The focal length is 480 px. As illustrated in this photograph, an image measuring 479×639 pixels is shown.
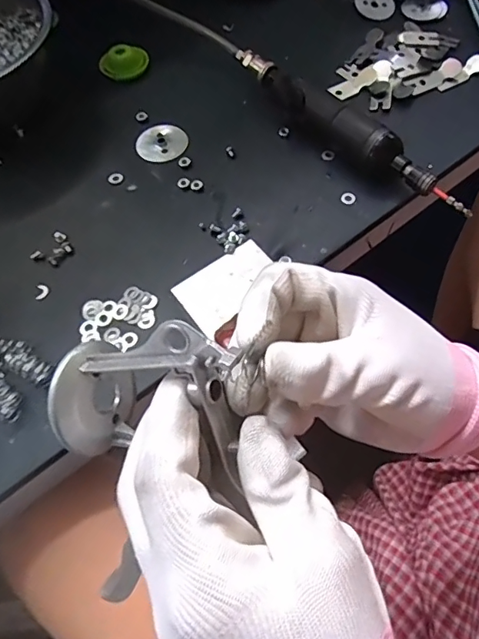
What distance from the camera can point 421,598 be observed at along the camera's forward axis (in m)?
0.352

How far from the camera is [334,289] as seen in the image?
21.2cm

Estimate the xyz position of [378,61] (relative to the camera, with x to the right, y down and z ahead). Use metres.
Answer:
(0.148, -0.273, 0.462)

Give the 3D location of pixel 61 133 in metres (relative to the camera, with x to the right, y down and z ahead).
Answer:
(-0.163, -0.182, 0.480)

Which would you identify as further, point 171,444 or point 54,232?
point 54,232

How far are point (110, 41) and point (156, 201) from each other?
0.711 ft

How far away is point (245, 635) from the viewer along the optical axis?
156mm

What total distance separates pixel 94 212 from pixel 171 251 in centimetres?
8.2

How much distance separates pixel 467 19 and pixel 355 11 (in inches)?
5.38

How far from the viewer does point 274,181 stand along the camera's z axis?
0.426 metres

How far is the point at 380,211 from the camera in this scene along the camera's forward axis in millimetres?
389

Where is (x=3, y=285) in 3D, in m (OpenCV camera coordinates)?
(-0.175, -0.031, 0.410)

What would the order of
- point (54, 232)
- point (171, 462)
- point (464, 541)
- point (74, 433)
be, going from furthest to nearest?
point (54, 232), point (464, 541), point (74, 433), point (171, 462)

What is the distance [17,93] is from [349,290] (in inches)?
16.51

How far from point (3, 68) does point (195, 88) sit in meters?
0.175

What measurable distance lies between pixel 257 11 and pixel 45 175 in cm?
32.8

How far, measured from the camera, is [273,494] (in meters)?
0.180

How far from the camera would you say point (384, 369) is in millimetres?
195

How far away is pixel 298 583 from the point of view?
0.542ft

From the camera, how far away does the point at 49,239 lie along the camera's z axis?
1.381 feet

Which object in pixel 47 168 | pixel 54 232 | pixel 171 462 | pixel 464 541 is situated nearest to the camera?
pixel 171 462

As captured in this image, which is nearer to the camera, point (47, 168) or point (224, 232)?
point (224, 232)

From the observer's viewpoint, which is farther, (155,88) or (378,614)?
(155,88)
